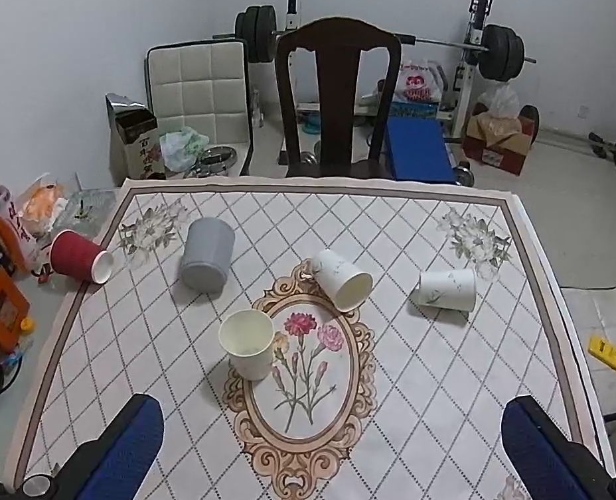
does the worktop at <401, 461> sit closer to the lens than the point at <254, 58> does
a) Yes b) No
a
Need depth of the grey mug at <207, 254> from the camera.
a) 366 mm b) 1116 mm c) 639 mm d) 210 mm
c
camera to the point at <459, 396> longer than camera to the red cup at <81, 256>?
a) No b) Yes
a
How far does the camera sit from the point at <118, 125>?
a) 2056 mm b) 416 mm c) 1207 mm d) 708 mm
c
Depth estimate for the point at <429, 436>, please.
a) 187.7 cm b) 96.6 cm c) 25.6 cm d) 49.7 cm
d
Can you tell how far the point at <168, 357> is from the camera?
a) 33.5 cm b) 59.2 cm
b
